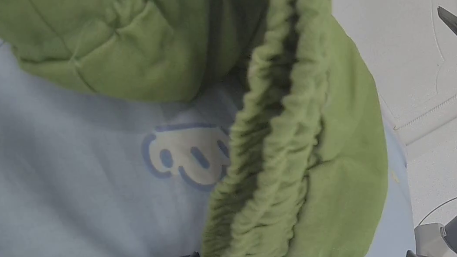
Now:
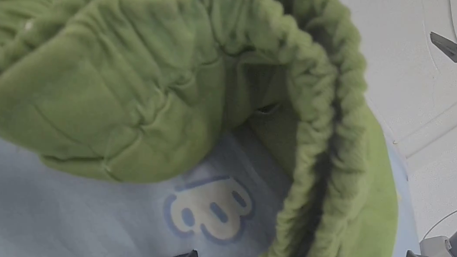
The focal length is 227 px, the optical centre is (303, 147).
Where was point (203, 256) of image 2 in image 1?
[180, 198]
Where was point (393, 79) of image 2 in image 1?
[397, 64]
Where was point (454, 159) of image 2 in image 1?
[454, 148]
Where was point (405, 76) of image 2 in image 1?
[409, 62]
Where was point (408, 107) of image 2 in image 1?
[410, 94]
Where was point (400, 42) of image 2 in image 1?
[406, 27]
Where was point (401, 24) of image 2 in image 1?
[408, 9]
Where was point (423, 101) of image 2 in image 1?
[426, 88]
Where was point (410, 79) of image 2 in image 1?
[415, 65]
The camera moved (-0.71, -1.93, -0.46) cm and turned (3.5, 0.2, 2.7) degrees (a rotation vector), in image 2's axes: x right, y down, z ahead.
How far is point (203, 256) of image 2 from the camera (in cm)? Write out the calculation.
Match in image 1: (180, 198)
Lens distortion: too large to triangulate
Estimated depth: about 9.0 cm
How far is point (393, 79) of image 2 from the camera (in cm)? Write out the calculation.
Match in image 1: (397, 64)
Lens distortion: too large to triangulate
Estimated depth: about 84.6 cm
